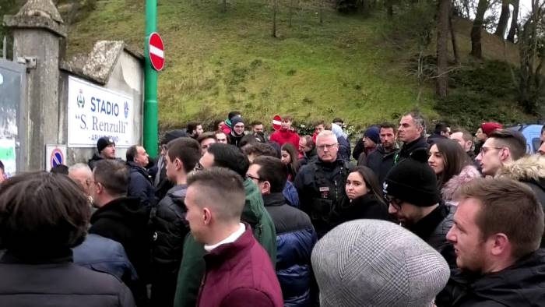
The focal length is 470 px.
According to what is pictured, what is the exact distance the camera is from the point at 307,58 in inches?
1182

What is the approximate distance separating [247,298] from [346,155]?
295 inches

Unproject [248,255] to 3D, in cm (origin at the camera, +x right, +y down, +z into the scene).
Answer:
(-11, 46, 214)

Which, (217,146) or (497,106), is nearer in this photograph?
(217,146)

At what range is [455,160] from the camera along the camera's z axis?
13.1 ft

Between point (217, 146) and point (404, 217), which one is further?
point (217, 146)

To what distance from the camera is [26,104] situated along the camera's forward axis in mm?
5152

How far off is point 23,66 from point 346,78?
2398 cm

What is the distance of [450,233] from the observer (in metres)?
2.01

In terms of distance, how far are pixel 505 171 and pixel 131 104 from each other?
20.3ft

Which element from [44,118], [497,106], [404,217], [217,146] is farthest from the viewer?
[497,106]

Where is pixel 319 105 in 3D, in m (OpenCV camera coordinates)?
(2.50, -2.55, 25.25)

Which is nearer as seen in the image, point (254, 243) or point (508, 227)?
point (508, 227)

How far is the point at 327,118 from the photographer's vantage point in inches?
943

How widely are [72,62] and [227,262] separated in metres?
4.95

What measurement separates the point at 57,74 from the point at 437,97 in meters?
23.6

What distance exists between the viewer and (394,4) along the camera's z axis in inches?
1117

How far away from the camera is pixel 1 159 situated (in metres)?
4.48

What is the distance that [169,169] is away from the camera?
388cm

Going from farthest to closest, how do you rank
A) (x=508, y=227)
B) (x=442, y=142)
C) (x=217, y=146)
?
(x=442, y=142) > (x=217, y=146) > (x=508, y=227)

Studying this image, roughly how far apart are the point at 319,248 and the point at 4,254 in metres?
1.22

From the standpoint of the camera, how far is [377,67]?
29.0m

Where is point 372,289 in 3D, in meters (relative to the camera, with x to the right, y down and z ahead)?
(0.26, 0.36, 1.25)
